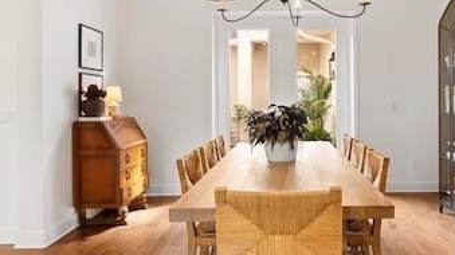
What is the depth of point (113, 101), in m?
4.355
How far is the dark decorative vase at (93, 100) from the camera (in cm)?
399.4
